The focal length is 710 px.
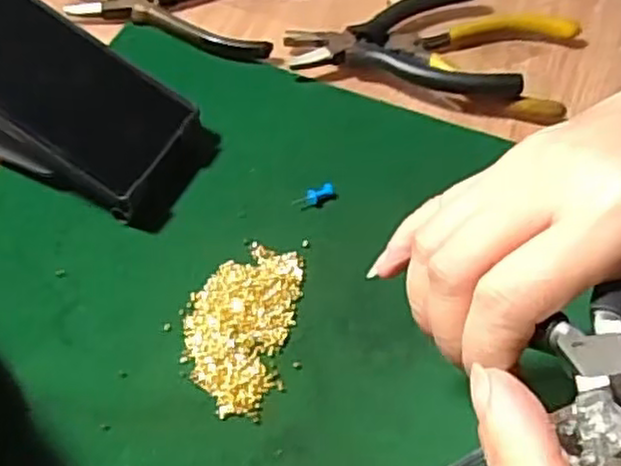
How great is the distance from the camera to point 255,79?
434 mm

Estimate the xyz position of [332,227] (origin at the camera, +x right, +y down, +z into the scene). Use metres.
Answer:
(0.010, -0.002, 0.367)

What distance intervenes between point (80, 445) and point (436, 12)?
336 mm

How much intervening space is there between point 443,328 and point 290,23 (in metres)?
0.298

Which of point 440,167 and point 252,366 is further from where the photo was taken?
point 440,167

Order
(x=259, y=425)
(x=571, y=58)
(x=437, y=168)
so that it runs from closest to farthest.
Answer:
(x=259, y=425), (x=437, y=168), (x=571, y=58)

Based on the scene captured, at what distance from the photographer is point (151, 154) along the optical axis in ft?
1.170

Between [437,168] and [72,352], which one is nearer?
[72,352]

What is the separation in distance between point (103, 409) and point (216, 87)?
0.211 m

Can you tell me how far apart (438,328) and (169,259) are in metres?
0.166

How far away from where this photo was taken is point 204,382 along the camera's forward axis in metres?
0.306

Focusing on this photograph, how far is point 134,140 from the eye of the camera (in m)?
0.356

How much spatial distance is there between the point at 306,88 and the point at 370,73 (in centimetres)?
3.7

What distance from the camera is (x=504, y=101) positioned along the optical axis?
42.0 centimetres

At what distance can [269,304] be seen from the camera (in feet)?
1.089

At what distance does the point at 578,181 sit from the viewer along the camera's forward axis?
0.677 ft

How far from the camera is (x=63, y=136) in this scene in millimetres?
344

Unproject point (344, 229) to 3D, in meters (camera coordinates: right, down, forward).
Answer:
(0.016, -0.001, 0.366)

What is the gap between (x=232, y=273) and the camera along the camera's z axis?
340mm

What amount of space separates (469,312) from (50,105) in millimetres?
240

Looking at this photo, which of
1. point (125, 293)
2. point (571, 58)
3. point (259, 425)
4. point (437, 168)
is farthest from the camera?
point (571, 58)

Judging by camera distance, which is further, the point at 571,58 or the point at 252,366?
the point at 571,58

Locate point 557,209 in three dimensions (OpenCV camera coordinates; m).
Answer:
(0.066, -0.006, 0.206)
